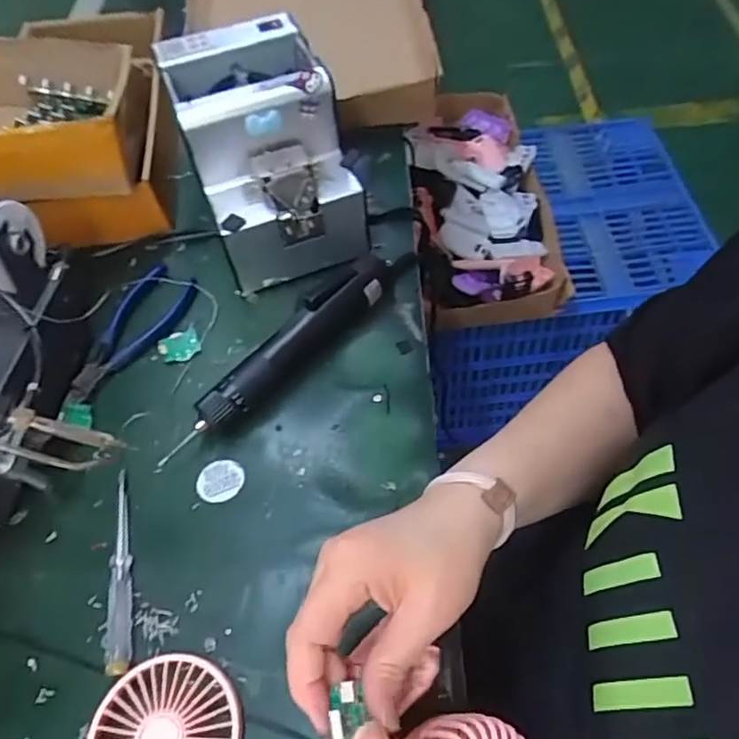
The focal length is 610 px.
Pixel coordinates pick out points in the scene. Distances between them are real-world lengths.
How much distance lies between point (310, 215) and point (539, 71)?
188.3 cm

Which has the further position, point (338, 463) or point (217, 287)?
point (217, 287)

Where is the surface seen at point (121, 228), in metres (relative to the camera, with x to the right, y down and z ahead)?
(-0.229, -0.131, 0.571)

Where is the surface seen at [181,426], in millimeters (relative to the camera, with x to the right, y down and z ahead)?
(-147, 45, 484)

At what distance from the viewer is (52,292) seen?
48.0 cm

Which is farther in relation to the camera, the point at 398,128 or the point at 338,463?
the point at 398,128

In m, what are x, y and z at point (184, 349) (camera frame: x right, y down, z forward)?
(-0.154, -0.017, 0.517)

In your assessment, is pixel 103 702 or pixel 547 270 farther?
pixel 547 270

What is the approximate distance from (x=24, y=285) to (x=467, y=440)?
35.98 inches

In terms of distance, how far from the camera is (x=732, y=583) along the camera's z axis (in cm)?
24.3

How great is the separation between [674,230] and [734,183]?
1.150m

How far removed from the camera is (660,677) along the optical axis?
263mm

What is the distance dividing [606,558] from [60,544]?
365 mm

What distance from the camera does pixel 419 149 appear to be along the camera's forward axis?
3.450 ft

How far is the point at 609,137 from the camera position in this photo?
1.152m

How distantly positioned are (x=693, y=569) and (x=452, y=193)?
0.879 meters

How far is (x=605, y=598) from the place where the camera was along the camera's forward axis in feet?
0.971

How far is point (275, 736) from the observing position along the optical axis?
372mm

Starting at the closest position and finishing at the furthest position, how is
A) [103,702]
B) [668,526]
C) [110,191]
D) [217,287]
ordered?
[668,526] < [103,702] < [110,191] < [217,287]

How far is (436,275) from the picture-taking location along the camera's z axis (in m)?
0.893

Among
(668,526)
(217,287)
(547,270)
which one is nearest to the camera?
(668,526)

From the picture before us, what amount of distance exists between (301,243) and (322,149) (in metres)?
0.098

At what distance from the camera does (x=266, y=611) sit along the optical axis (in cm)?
40.9
